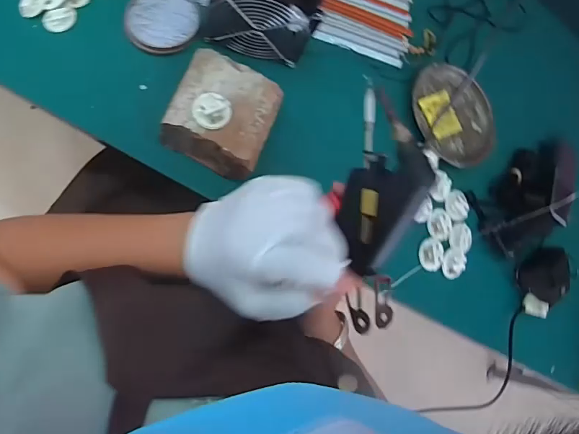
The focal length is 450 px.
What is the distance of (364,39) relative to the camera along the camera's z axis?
1.802ft

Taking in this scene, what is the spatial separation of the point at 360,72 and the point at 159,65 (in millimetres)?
255

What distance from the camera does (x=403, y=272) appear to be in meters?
0.537

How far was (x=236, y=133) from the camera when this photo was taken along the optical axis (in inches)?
17.38

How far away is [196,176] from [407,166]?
25.1cm

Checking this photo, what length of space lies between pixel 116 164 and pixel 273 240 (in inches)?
15.66

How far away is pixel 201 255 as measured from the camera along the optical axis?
0.980ft

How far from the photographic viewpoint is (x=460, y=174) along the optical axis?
0.580 m

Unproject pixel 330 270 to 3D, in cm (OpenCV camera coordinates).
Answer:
(2.5, 3.2, 26.8)

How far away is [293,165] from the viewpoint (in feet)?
1.760

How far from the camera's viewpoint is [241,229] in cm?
27.6

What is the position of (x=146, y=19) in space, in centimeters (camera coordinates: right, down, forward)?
(-16.4, -23.6, 47.2)

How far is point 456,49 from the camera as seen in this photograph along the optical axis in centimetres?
60.4

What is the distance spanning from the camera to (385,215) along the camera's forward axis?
1.071 feet

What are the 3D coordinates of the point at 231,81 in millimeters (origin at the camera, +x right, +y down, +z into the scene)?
(-59, -144, 454)

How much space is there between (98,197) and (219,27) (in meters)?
0.254
